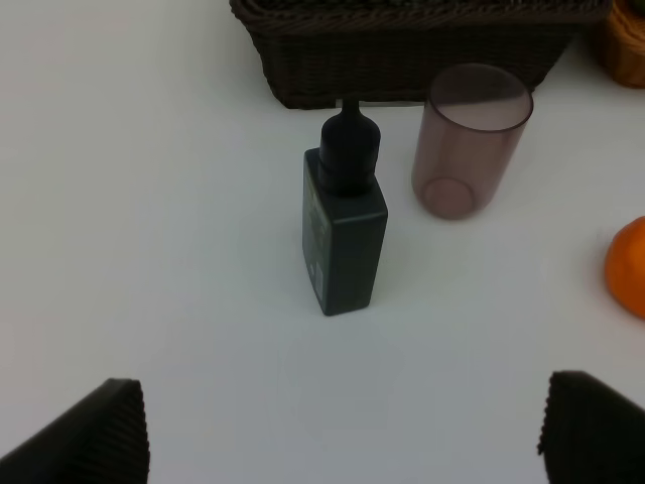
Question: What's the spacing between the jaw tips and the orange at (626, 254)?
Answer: Approximately 340 millimetres.

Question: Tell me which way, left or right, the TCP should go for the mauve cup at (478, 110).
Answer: right

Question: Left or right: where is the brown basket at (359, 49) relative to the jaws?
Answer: Right, no doubt.

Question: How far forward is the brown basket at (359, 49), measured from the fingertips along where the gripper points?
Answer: 387 millimetres forward.

